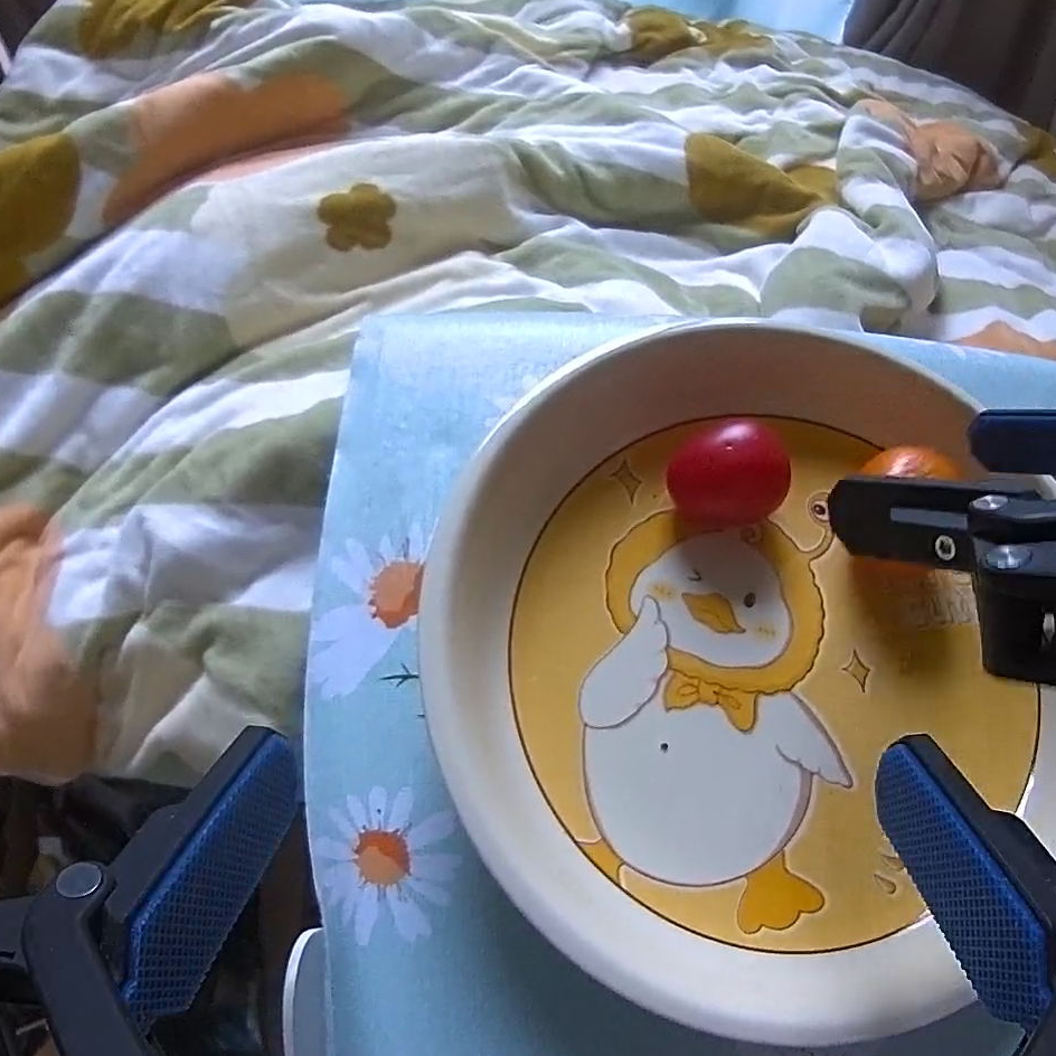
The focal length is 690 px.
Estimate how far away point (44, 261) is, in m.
0.45
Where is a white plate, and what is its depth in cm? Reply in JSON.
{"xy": [809, 981], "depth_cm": 12.8}
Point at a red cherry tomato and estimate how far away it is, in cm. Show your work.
Position in the image: (728, 477)
Opposite edges: (668, 488), (789, 461)
Size in pixels = √((789 - 668)² + (488 - 461)²) = 124 px
Physical size ≈ 3.6 cm
Depth = focal length · physical size / size in pixels = 690 · 3.6 / 124 = 20.0 cm
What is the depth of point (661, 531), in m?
0.20
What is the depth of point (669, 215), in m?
0.58
